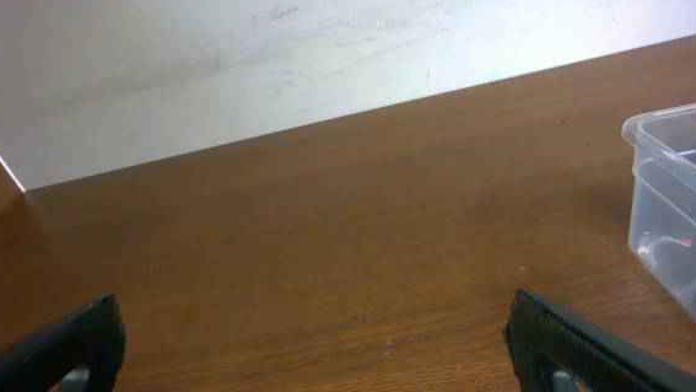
The fingertips would draw even with the container at [668, 134] after a forward move of 170 millimeters.
With respect to the gripper tips, the lateral displacement of the container at [668, 134] is 227 millimeters right.
